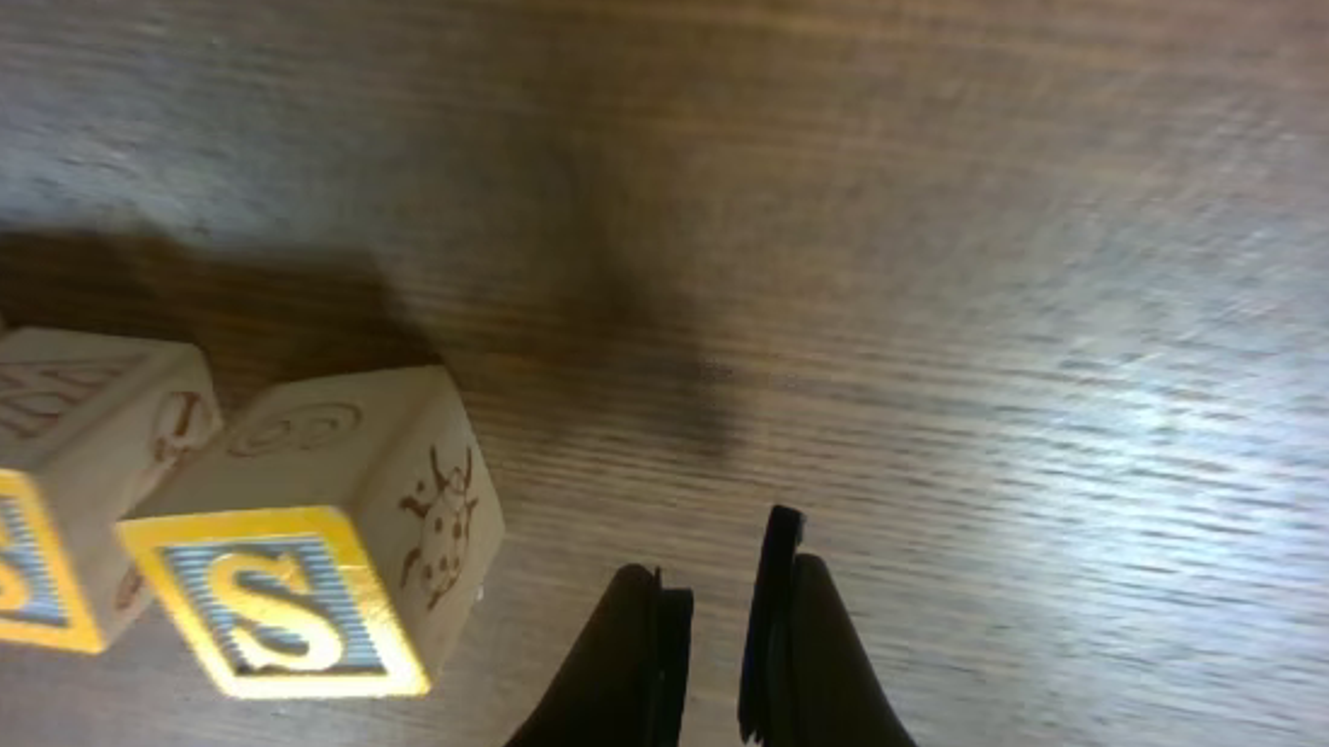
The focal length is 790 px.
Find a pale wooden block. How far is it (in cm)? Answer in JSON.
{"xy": [56, 421], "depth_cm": 9.7}
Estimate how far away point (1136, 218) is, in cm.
8.9
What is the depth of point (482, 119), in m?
0.094
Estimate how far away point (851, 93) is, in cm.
8.7
